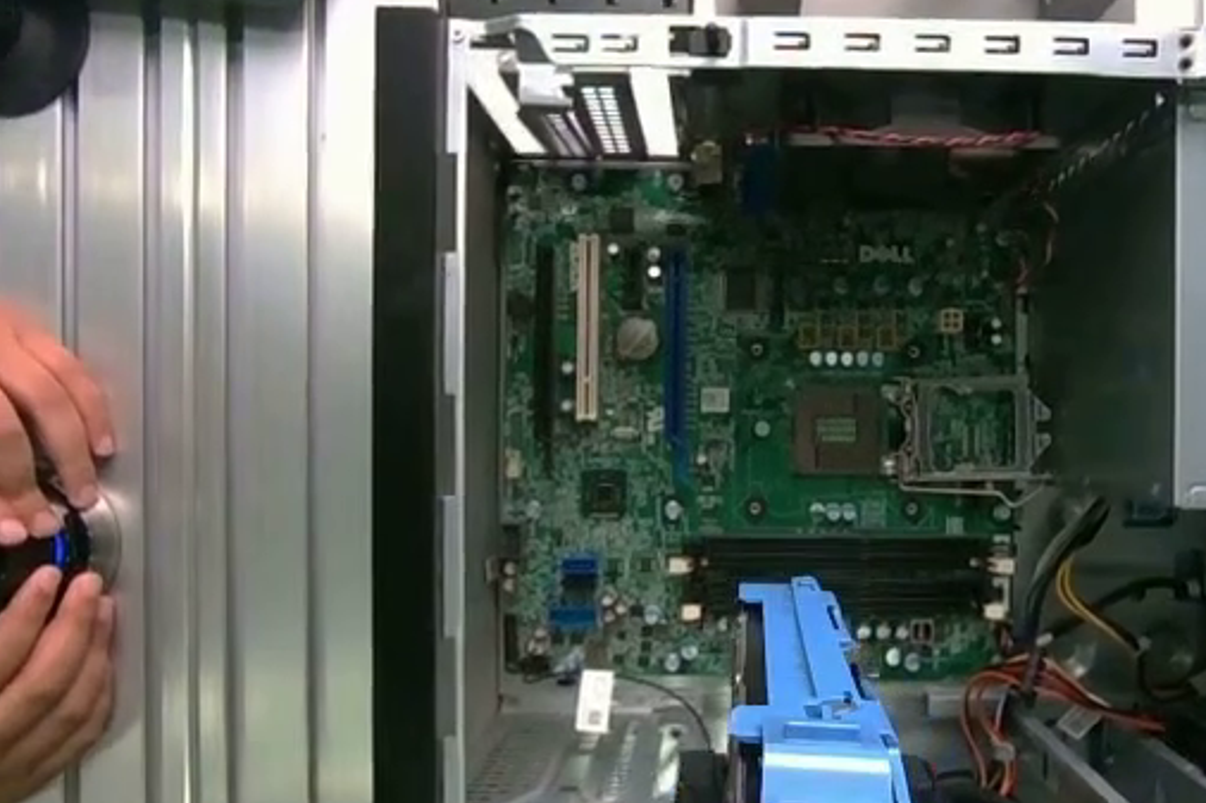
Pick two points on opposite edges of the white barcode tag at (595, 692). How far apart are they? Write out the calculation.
Physical span ≈ 2.6 cm
Edges: (591, 733), (598, 669)
Span in pixels = √((598 - 591)² + (733 - 669)²) = 64 px
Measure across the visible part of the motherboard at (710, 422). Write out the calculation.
Physical span ≈ 25.0 cm
Edges: (503, 420), (1044, 427)
Span in pixels = √((1044 - 503)² + (427 - 420)²) = 541 px
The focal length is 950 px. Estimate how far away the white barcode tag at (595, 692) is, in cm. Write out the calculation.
Distance from the camera = focal length · physical span / span in pixels = 950 · 2.6 / 64 = 38.6 cm
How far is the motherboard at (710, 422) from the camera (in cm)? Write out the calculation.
Distance from the camera = focal length · physical span / span in pixels = 950 · 25.0 / 541 = 43.9 cm
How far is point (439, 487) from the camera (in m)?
0.293
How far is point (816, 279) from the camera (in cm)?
44.9
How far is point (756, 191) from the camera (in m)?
0.439
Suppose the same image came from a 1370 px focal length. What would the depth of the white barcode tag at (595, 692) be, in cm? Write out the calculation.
Distance from the camera = focal length · physical span / span in pixels = 1370 · 2.6 / 64 = 55.7 cm
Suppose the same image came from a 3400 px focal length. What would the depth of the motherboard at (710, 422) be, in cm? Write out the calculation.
Distance from the camera = focal length · physical span / span in pixels = 3400 · 25.0 / 541 = 157.1 cm
